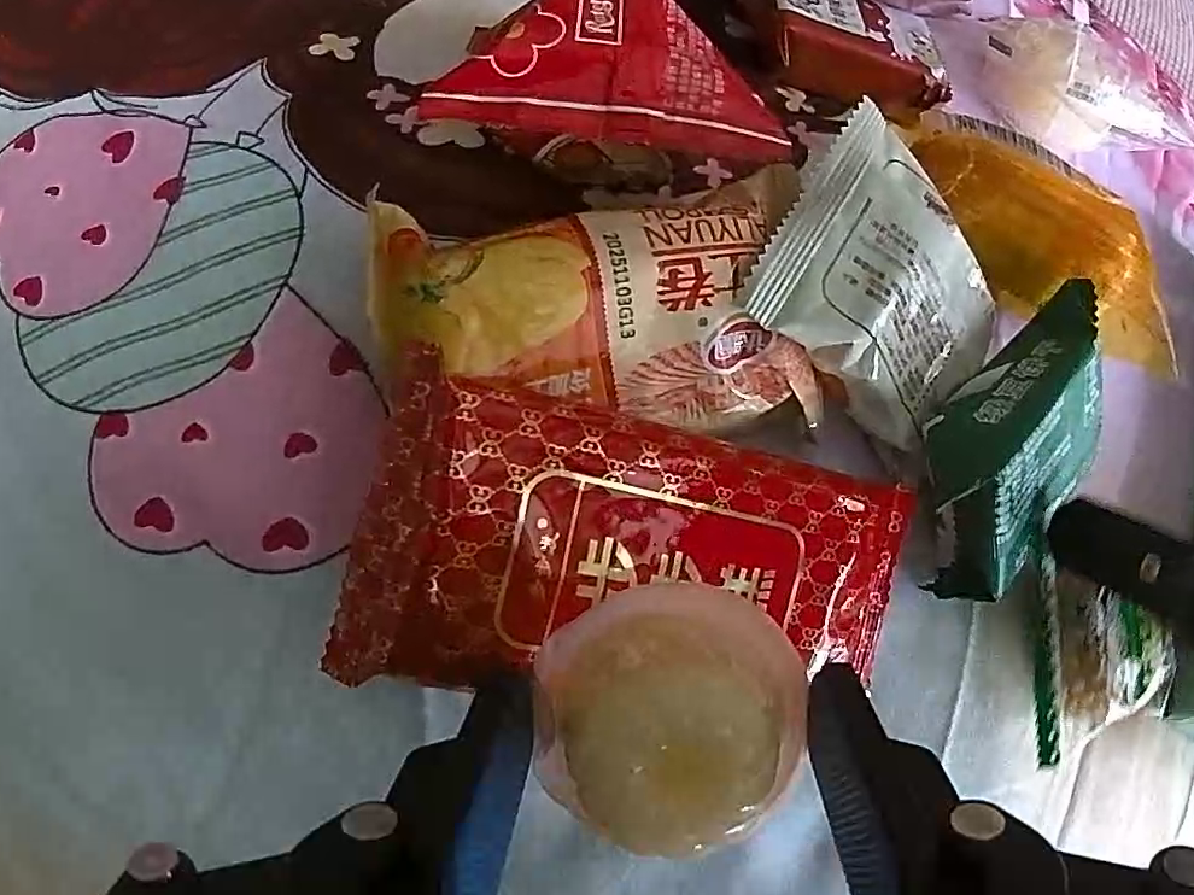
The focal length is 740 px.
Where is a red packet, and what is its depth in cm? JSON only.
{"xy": [596, 81], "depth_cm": 13.2}
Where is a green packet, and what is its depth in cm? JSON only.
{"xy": [1012, 440], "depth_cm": 15.2}
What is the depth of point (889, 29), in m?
0.200
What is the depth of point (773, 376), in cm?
15.2
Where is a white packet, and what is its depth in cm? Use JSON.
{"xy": [871, 276], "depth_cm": 14.9}
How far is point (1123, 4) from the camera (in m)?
0.356
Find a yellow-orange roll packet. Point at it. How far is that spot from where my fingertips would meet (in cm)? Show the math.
Where the fingertips would meet: at (662, 687), depth ≈ 13.1 cm
Yellow-orange roll packet: at (616, 309), depth ≈ 13.6 cm
Ahead = object depth - fingertip depth = 13.6 - 13.1 = 0.5 cm
Right of the fingertips ≈ -0.9 cm
Down from the fingertips ≈ -6.9 cm
Total distance = √(ahead² + right² + down²) = √(0.5² + (-0.9)² + (-6.9)²) = 7.0 cm
